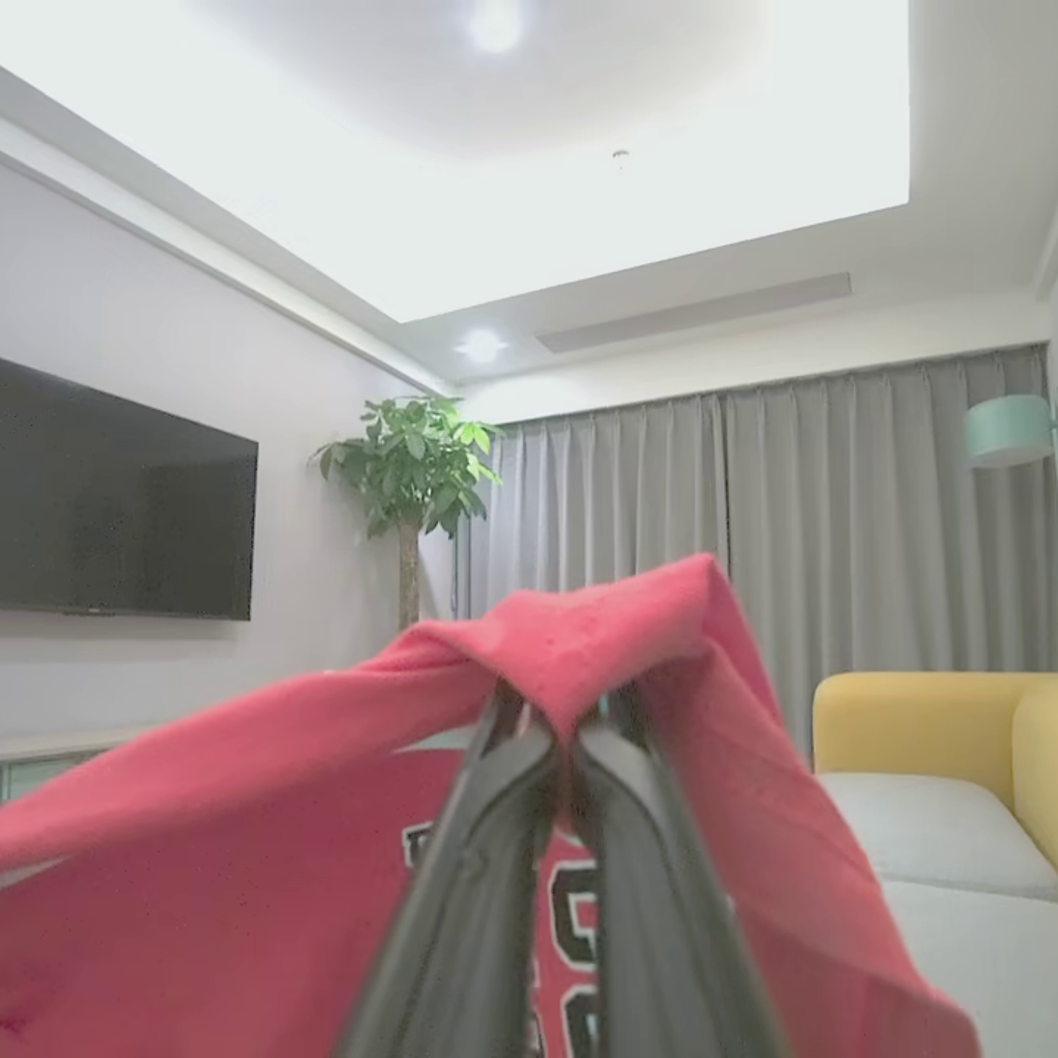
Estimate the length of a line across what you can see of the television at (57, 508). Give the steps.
Actual span: about 70.8 cm
Endpoints: (49, 610), (68, 381)
Span in pixels = sqrt((68 - 49)^2 + (610 - 381)^2) = 230 px
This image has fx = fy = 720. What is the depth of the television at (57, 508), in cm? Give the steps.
Depth = focal length * actual span / span in pixels = 720 * 70.8 / 230 = 221.6 cm
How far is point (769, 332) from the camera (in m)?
3.553
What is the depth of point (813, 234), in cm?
277.9
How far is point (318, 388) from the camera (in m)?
3.284
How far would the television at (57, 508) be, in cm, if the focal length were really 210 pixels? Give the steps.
Depth = focal length * actual span / span in pixels = 210 * 70.8 / 230 = 64.6 cm
